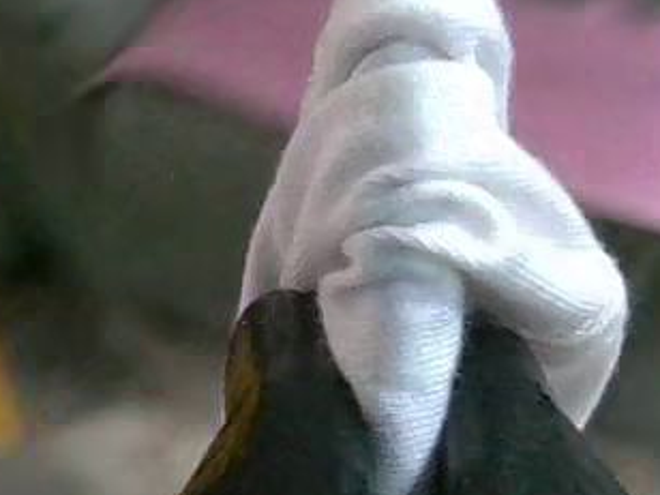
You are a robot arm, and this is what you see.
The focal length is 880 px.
**Does the spot at pixel (421, 391) fall at a range of less than 100 millimeters from the camera? Format: JSON**
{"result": true}

**What's the distance to the spot at pixel (528, 294) from the camera position in mm? Format: JSON**
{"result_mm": 77}

**Distance of the spot at pixel (461, 172) relative to the spot at pixel (408, 123) in mm? Format: JSON**
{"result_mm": 6}

**What depth does the camera see the spot at pixel (136, 146) at in mm? Format: JSON**
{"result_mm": 885}

